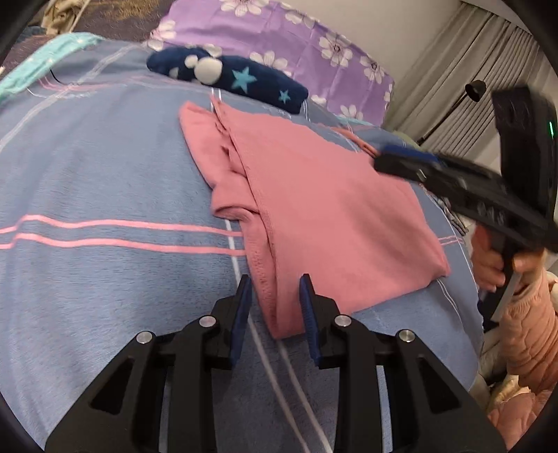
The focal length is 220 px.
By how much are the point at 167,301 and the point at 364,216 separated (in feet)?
0.648

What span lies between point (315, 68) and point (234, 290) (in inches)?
48.68

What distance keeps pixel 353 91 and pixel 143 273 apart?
1.410 m

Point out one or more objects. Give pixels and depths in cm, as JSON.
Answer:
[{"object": "pink garment", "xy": [314, 195], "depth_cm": 19.3}, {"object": "blue striped blanket", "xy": [105, 174], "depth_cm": 11.6}]

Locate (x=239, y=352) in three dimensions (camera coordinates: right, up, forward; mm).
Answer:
(-14, -47, 70)

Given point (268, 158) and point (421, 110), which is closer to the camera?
point (268, 158)

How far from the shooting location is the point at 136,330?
75 millimetres

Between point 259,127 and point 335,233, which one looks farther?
point 259,127

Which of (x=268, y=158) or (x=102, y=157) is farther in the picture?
(x=268, y=158)

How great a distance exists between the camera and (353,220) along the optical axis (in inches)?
7.90

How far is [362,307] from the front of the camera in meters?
0.143

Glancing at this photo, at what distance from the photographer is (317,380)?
9.6 cm

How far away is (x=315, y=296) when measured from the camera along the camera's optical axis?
95 millimetres

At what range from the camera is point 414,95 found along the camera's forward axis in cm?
122.8

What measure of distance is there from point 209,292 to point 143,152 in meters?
0.126

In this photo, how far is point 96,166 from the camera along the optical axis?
0.115 meters

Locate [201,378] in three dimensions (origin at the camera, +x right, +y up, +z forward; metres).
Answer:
(-0.021, -0.043, 0.047)

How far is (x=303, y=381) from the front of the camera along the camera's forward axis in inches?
3.68
